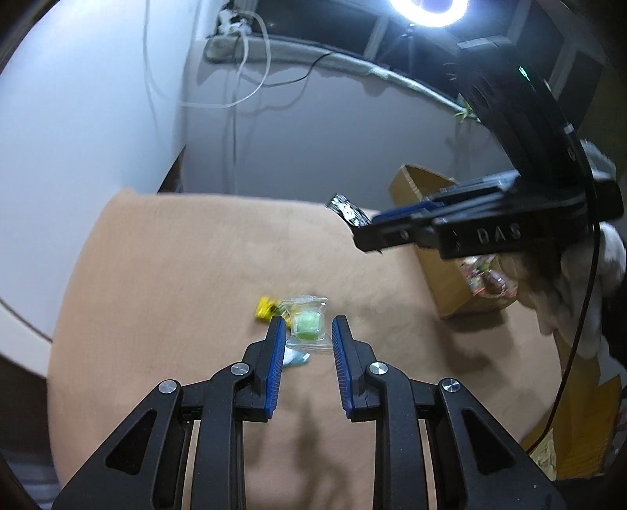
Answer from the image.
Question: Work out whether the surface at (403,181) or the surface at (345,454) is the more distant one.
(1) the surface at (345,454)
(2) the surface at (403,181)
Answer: 2

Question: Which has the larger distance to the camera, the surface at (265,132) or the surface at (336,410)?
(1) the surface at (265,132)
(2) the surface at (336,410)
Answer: 1

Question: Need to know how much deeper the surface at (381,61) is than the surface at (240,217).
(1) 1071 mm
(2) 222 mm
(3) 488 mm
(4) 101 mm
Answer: 2

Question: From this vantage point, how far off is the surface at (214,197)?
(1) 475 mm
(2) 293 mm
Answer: 2

